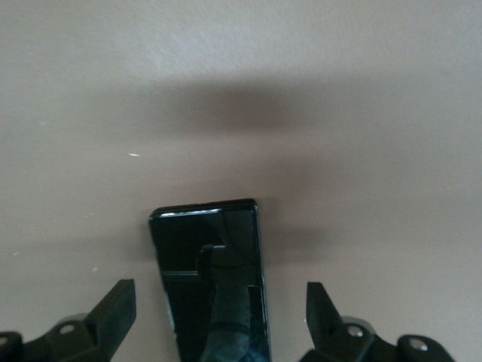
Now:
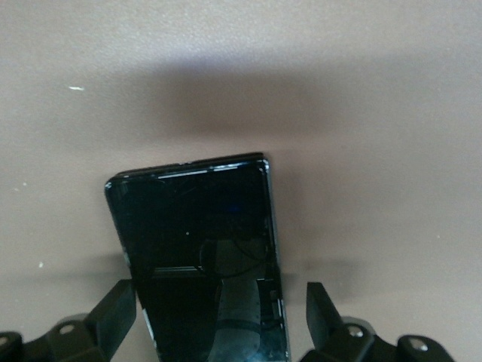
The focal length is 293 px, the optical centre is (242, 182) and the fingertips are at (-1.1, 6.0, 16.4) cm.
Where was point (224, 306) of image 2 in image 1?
[216, 309]
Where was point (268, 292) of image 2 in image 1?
[258, 297]
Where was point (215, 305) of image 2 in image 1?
[209, 308]
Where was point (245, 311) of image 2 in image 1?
[235, 314]
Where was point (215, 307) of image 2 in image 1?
[209, 310]
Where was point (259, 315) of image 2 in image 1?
[249, 319]
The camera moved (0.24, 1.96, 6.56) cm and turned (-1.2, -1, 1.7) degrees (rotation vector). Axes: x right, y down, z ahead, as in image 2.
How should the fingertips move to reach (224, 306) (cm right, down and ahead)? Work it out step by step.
Match in image 1: (216, 309)
Lens distortion: too large to triangulate
Depth ≈ 14.6 cm
Right of the camera = (x − centre x) × depth / focal length = (224 − 242) × 14.6 / 293 = -0.9 cm
Down from the camera = (y − centre y) × depth / focal length = (306 − 182) × 14.6 / 293 = 6.2 cm
From the fingertips = (right, down, depth) − fingertips = (-0.9, 6.2, 14.6) − (-1.1, 6.0, 16.4) = (0.2, 0.2, -1.8) cm
Would the fingertips close on that exact spot? yes
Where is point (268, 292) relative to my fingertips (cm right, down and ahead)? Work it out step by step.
Match in image 1: (258, 297)
Lens distortion: small
With the camera's turn undone = (258, 297) rotated by (1.2, 1, -1.7) degrees = (266, 290)
Disparity in x = 266 − 268 = -2 px, too small to triangulate
Depth ≈ 14.4 cm
Right of the camera = (x − centre x) × depth / focal length = (268 − 242) × 14.4 / 293 = 1.3 cm
Down from the camera = (y − centre y) × depth / focal length = (292 − 182) × 14.4 / 293 = 5.4 cm
From the fingertips = (right, down, depth) − fingertips = (1.3, 5.4, 14.4) − (-1.1, 6.0, 16.4) = (2.4, -0.6, -2.0) cm
Would the fingertips close on that exact spot? maybe
